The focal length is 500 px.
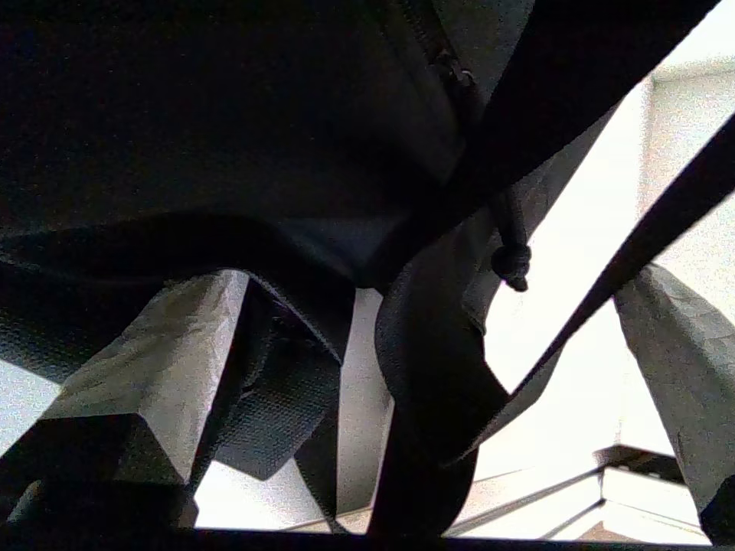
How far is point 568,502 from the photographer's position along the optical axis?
1.552 ft

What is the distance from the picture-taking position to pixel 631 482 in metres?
0.549

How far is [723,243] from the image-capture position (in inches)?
22.70

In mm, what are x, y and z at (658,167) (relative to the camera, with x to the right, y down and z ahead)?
(387, -144, 639)

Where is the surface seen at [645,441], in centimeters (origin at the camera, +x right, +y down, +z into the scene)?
(33.8, 20.1, 57.8)

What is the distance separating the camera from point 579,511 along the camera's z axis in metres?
0.498

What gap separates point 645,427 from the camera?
0.581 m

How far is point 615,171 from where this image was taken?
550 millimetres

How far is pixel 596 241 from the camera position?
51.2 centimetres

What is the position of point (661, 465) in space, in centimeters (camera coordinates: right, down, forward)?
(34.8, 22.5, 56.1)

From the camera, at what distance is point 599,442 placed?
54.3cm

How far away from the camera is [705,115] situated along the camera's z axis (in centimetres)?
60.9
